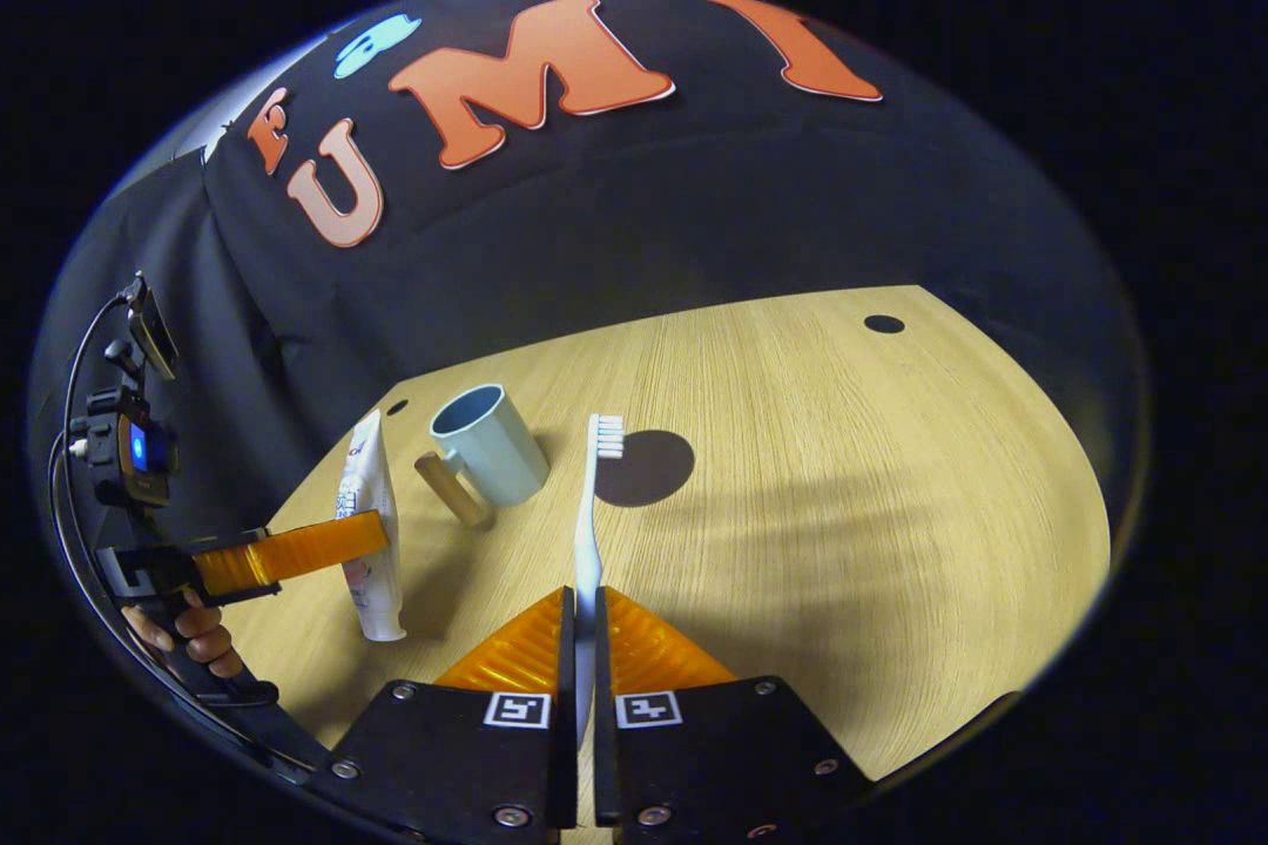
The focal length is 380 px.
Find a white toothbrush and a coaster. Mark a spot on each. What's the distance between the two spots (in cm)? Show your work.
White toothbrush: pixel (588, 556), depth: about 14.5 cm
Coaster: pixel (647, 466), depth: about 29.1 cm
Difference in the image plane: about 5.7 cm
Depth difference = 29.1 - 14.5 = 14.6 cm
Total distance = sqrt(difference in the image plane^2 + depth difference^2) = sqrt(5.7^2 + 14.6^2) = 15.7 cm
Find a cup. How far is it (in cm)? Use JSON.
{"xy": [489, 446], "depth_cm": 28.5}
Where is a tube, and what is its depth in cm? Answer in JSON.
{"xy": [377, 600], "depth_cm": 18.9}
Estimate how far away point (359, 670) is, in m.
0.203
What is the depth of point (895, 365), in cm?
26.0
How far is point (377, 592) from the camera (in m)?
0.190
